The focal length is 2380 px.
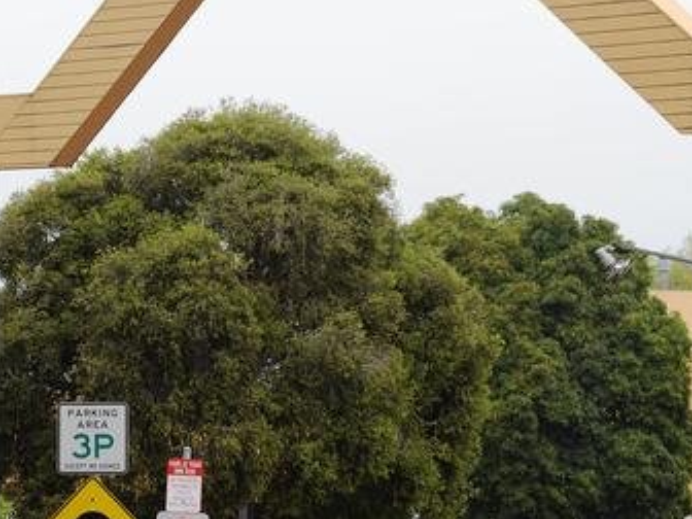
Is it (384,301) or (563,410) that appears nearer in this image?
(384,301)

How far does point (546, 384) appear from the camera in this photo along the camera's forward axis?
156 feet

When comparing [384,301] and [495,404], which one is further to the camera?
[495,404]

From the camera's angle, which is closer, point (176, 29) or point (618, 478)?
point (176, 29)

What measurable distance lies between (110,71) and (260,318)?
47.7ft

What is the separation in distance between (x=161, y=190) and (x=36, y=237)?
2033 millimetres

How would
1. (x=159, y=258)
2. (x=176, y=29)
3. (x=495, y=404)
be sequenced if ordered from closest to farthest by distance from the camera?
(x=176, y=29)
(x=159, y=258)
(x=495, y=404)

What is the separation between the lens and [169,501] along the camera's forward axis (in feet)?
77.4

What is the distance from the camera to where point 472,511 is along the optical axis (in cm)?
4793

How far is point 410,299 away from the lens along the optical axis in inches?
1450

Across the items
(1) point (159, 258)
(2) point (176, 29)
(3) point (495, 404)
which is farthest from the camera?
(3) point (495, 404)

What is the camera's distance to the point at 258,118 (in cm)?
3670

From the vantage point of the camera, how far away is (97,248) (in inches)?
1405

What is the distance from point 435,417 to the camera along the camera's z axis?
37.7 metres

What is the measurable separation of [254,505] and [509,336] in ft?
44.2

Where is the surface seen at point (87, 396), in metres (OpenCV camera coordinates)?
(-3.71, 1.97, 34.19)

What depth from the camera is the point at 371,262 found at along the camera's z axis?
35910 mm

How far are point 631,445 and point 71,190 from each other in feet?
52.2

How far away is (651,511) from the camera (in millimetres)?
48105

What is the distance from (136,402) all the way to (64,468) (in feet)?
36.7

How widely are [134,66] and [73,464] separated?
14.8 ft

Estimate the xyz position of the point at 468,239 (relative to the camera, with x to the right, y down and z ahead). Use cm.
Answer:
(250, -40, 4857)

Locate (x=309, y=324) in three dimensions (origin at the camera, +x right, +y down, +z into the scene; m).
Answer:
(-0.53, 0.95, 34.97)
